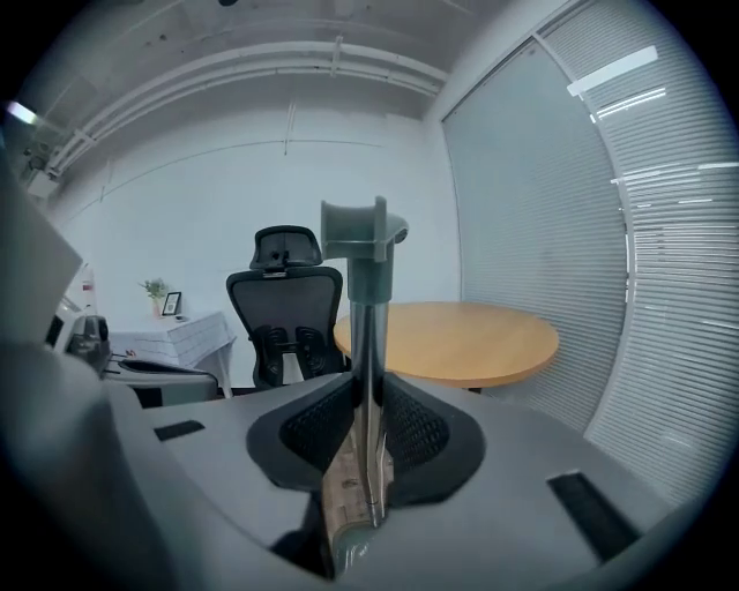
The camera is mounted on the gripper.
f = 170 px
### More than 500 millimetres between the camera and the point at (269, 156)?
yes

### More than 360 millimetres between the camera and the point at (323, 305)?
yes

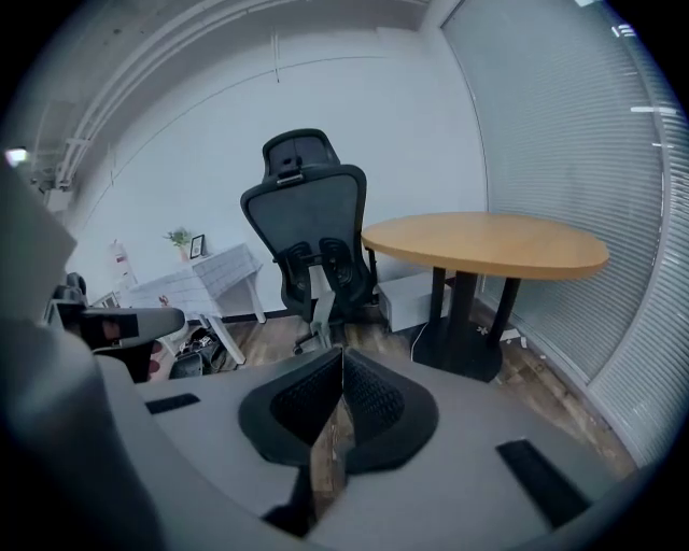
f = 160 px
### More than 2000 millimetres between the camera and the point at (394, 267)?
no

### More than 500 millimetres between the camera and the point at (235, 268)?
yes

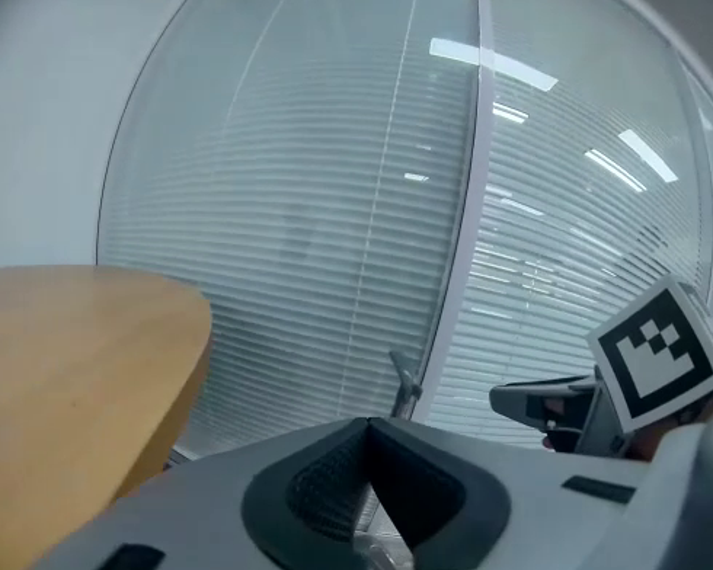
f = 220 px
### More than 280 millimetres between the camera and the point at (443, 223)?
yes

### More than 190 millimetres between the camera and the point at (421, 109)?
yes

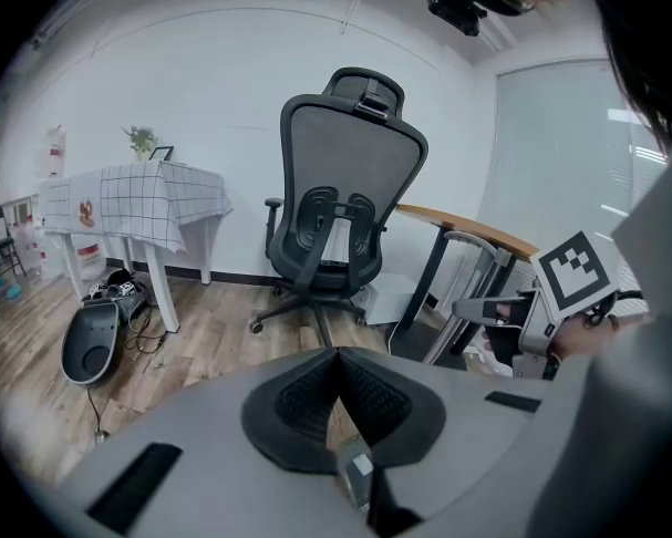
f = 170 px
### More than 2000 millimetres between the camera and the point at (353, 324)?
no

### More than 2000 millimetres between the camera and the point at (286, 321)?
no

